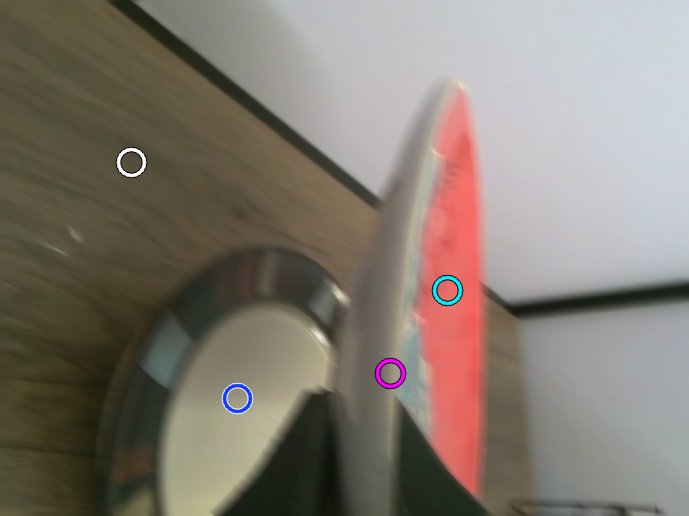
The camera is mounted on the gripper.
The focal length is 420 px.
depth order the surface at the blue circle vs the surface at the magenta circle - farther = surface at the blue circle
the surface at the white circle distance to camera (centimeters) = 25.7
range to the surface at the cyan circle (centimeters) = 20.3
